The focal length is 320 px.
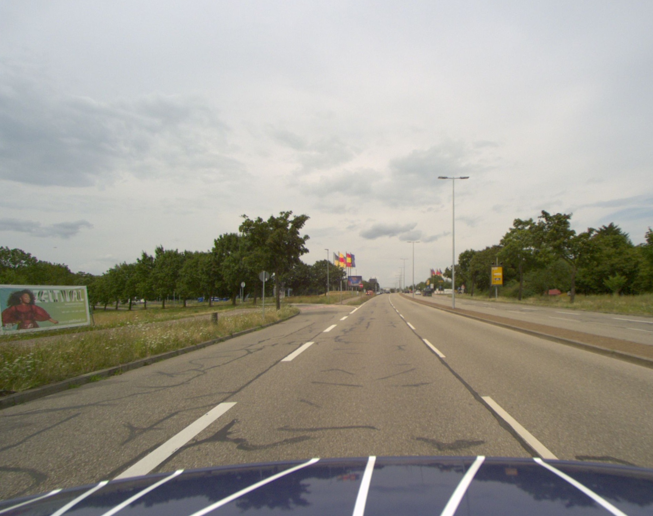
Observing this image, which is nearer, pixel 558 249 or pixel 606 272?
pixel 558 249

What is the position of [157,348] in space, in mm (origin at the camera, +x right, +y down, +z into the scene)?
(-4469, 2475, 9210)

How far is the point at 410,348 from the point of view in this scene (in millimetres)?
8454

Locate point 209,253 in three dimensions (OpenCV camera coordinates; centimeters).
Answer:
(-2187, -52, 6643)

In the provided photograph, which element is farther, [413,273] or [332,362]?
[413,273]

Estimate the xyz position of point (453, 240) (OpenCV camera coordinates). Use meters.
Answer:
(9.86, -1.37, 23.76)

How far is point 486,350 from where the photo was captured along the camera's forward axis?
7.67m

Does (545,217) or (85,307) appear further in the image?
(545,217)

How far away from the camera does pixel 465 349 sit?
798 cm

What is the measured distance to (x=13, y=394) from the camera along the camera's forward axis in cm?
585

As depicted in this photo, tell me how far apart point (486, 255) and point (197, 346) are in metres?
54.7

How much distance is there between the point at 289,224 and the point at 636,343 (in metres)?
22.0

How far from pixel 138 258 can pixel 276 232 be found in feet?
236

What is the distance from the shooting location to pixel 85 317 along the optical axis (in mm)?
15570

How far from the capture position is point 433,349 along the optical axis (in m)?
8.22

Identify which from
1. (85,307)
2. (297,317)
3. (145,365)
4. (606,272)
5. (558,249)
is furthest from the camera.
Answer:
(606,272)

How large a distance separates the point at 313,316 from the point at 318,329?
29.6 feet

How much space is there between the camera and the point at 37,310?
13624 mm

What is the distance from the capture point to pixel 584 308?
77.3ft

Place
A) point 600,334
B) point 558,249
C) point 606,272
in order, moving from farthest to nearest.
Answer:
point 606,272 > point 558,249 > point 600,334

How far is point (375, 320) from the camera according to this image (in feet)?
57.6

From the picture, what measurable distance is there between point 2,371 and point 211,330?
270 inches

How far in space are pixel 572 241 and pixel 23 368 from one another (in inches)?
1355
